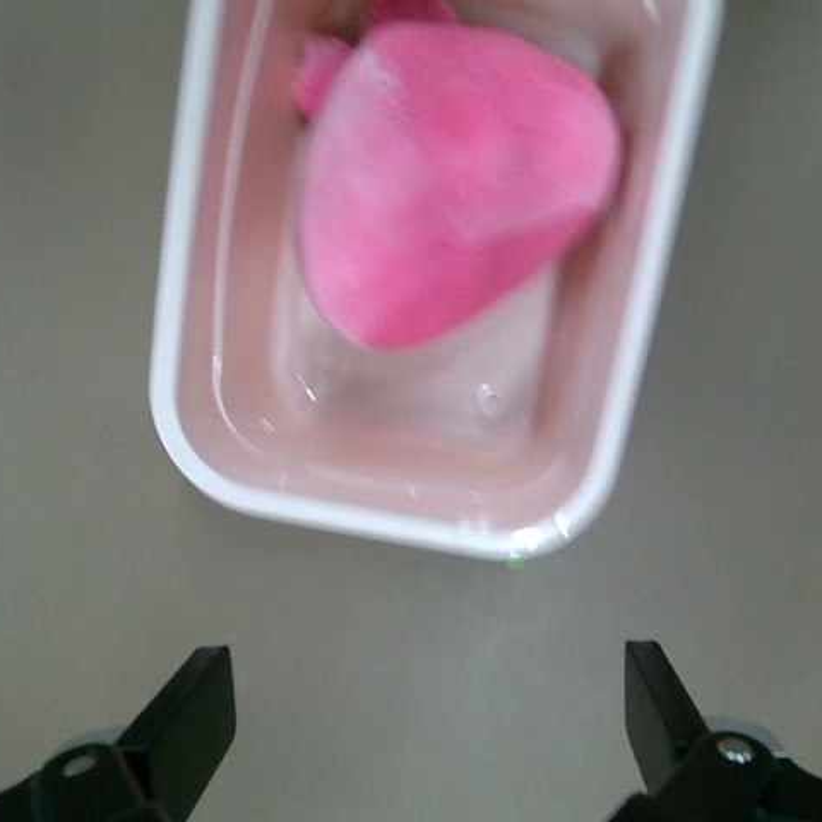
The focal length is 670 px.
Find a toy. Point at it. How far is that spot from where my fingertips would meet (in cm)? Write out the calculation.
Where the fingertips would meet: pixel (429, 655), depth: about 16.4 cm
Toy: pixel (454, 173), depth: about 32.3 cm
Ahead = object depth - fingertip depth = 32.3 - 16.4 = 15.9 cm
Right of the fingertips: about 0.2 cm
Down from the fingertips: about -17.7 cm
Straight-line distance = sqrt(ahead^2 + right^2 + down^2) = sqrt(15.9^2 + 0.2^2 + (-17.7)^2) = 23.8 cm
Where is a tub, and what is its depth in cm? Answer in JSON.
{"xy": [178, 276], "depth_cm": 32.8}
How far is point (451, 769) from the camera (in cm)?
51.1
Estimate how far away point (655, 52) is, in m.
0.341
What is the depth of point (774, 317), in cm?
45.8
